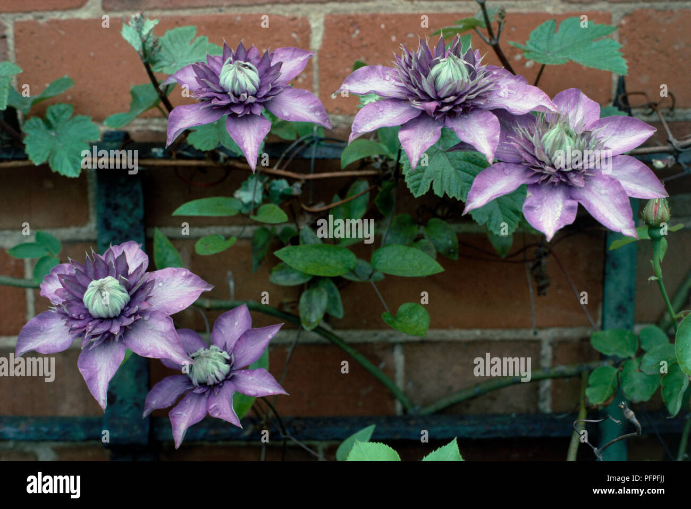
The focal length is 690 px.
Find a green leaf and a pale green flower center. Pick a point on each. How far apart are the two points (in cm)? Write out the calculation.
Green leaf: pixel (575, 45), depth ≈ 53.0 cm
Pale green flower center: pixel (106, 297), depth ≈ 39.9 cm
Offset in the image plane ≈ 36.4 cm
Depth offset = 53.0 − 39.9 = 13.1 cm
Straight-line distance = √(offset in the image plane² + depth offset²) = √(36.4² + 13.1²) = 38.7 cm
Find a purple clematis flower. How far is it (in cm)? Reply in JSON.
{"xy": [441, 97], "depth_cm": 40.0}
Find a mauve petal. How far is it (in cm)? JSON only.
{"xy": [497, 183], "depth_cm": 39.2}
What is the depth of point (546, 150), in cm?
39.5
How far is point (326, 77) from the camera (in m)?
0.60
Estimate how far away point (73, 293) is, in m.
0.41
